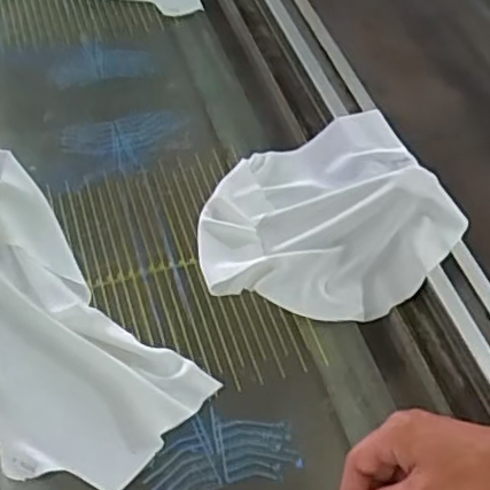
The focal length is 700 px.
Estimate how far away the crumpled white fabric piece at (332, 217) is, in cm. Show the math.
Edge pixels: (197, 223), (468, 223)
True span ≈ 25.9 cm
Apparent span = 468 - 197 = 271 px
Depth = focal length × true span / apparent span = 700 × 25.9 / 271 = 66.9 cm
